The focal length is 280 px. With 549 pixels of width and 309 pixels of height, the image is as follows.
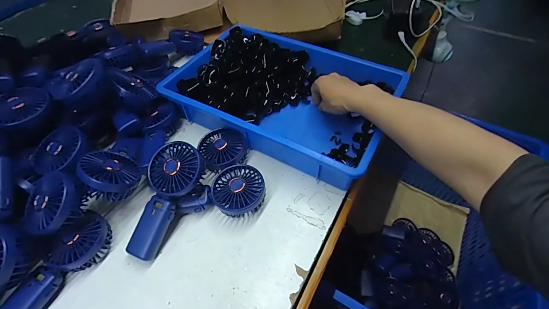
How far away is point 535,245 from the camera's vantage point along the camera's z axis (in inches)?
9.78

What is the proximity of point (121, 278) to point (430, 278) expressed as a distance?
0.88 meters

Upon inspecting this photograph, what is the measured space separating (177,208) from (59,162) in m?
0.20

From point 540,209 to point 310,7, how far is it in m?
0.84

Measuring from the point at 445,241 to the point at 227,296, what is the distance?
3.213 feet

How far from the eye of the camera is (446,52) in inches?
44.14

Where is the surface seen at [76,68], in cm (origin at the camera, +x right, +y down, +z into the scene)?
(-33.0, -14.4, 47.5)

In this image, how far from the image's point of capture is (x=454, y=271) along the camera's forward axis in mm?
1006

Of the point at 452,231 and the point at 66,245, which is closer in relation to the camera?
the point at 66,245

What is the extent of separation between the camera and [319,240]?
0.45 m

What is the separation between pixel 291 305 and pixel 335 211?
0.16 meters

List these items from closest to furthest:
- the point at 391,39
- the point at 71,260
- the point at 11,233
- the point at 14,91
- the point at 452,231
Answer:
the point at 11,233 → the point at 71,260 → the point at 14,91 → the point at 391,39 → the point at 452,231

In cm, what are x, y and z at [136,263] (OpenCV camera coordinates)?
(-21.0, 16.7, 43.5)

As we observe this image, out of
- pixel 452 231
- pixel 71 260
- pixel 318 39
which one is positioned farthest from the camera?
pixel 452 231

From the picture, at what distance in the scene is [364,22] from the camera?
91.6 cm

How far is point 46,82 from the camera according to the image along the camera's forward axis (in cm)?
50.7

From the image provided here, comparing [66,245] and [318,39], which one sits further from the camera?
[318,39]

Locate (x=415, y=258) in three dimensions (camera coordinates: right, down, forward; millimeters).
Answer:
(453, 335, 917)

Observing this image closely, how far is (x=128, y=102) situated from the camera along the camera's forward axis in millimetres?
522

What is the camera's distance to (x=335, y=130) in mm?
587

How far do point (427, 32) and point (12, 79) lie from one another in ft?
3.27

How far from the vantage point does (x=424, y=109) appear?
398 mm

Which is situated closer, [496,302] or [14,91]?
[14,91]
